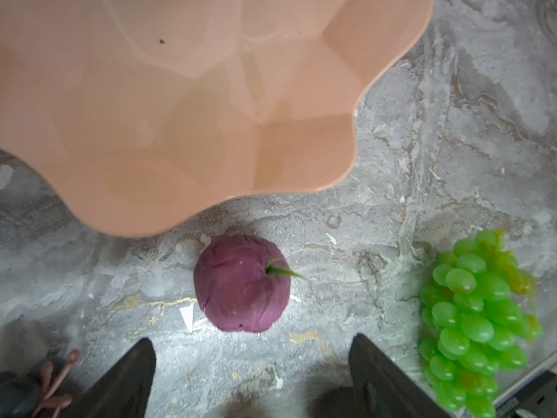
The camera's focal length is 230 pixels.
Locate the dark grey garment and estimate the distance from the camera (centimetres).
I don't see a dark grey garment.

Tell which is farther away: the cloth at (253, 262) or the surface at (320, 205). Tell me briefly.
I don't see the cloth anywhere in the frame.

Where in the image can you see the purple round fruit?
(242, 284)

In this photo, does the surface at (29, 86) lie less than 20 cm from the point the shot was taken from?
Yes.

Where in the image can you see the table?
(466, 144)

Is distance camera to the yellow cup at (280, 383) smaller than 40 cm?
I can't tell, because I don't see any yellow cup.

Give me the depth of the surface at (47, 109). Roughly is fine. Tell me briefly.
The camera is 9 cm from the surface at (47, 109).

